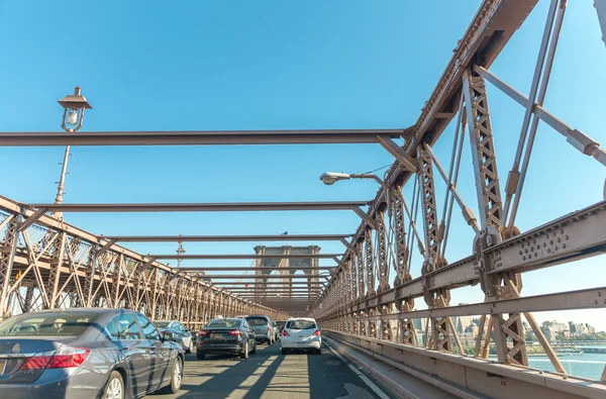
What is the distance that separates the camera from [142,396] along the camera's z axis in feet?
22.7

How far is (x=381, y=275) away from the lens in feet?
51.3

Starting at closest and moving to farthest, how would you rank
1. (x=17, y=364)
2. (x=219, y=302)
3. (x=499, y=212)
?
(x=17, y=364) → (x=499, y=212) → (x=219, y=302)

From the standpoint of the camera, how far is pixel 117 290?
76.0ft

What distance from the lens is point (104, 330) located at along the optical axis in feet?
18.4

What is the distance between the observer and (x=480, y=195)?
6.17m

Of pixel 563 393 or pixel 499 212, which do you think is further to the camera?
pixel 499 212

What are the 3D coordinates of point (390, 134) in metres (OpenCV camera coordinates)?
(2.24, -1.65, 10.45)

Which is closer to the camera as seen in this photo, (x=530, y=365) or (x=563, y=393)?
(x=563, y=393)

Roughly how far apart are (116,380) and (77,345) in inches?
35.8

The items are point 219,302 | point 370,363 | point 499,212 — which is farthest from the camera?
point 219,302

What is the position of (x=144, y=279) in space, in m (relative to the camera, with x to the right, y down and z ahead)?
(-10.75, 5.43, 27.77)

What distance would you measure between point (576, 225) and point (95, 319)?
6055mm

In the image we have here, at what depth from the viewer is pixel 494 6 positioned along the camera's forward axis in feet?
19.4

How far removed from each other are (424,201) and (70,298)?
2113 cm

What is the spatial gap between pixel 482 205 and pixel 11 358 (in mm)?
6311

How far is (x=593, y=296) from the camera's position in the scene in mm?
3586

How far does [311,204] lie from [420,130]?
7.59 metres

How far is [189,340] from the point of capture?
63.3 feet

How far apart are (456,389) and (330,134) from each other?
6563 millimetres

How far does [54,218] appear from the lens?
1802cm

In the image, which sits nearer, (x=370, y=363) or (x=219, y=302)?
(x=370, y=363)

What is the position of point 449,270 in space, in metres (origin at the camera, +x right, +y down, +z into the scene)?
(2.67, 1.28, 7.42)
